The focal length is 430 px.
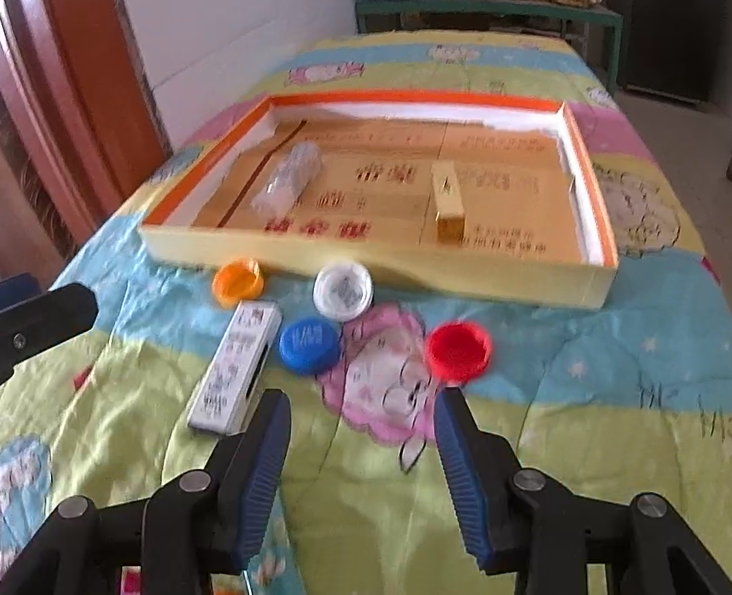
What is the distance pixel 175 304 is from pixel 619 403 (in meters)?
0.260

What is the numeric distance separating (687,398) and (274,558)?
207 mm

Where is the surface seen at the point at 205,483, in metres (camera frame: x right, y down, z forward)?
(-0.033, 0.038, 0.076)

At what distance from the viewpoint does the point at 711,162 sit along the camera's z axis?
125.7 centimetres

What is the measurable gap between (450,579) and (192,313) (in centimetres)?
20.4

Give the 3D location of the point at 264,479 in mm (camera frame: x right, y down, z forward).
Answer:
(-23, 42, 89)

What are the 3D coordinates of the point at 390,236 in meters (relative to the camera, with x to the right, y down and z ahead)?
(0.016, -0.039, 0.272)

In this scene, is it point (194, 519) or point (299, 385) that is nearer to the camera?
point (194, 519)

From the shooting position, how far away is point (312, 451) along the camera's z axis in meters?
0.179

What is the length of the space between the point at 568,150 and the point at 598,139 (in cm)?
7.7

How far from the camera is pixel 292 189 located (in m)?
0.299

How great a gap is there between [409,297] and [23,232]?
0.604m

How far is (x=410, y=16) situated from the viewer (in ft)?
5.572

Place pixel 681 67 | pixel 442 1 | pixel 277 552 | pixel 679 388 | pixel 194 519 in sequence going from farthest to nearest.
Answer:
1. pixel 681 67
2. pixel 442 1
3. pixel 679 388
4. pixel 277 552
5. pixel 194 519

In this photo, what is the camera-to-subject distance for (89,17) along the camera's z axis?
0.267 meters

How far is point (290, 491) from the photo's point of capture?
167 millimetres

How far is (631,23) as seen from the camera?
4.823ft

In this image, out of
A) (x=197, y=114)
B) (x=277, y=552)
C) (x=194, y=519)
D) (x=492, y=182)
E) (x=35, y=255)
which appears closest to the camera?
(x=194, y=519)

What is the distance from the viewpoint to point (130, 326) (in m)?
0.243

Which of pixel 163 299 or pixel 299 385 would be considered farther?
pixel 163 299

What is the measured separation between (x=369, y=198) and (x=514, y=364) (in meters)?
0.161

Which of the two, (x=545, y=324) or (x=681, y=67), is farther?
(x=681, y=67)

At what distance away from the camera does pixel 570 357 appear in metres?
0.196
